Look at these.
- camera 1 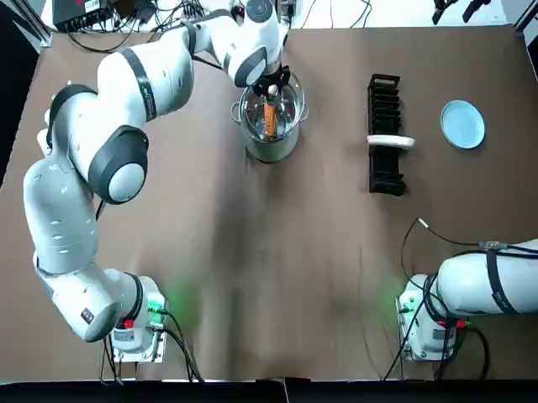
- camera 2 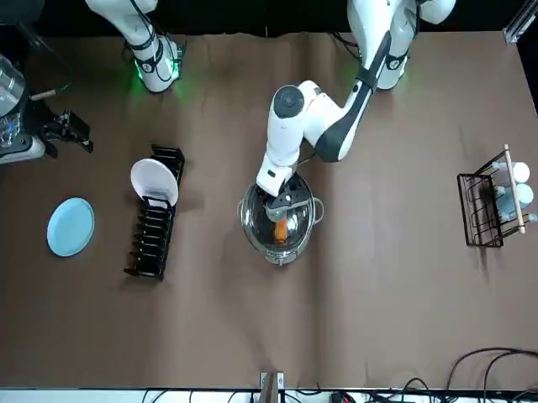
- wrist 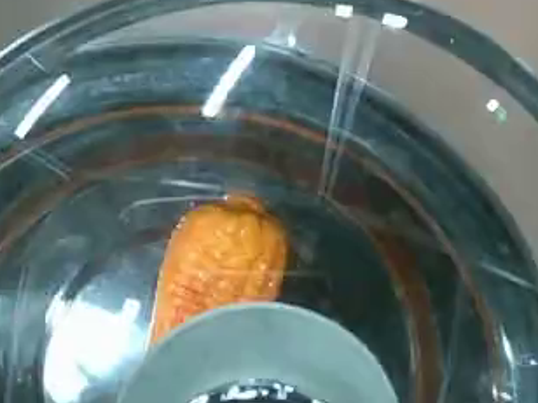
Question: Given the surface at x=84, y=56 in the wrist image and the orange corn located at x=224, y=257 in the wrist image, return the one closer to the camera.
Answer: The surface at x=84, y=56 in the wrist image

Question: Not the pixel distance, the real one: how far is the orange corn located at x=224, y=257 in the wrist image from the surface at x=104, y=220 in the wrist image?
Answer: Approx. 4.3cm

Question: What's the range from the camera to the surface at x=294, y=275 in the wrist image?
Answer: Approx. 23.8cm

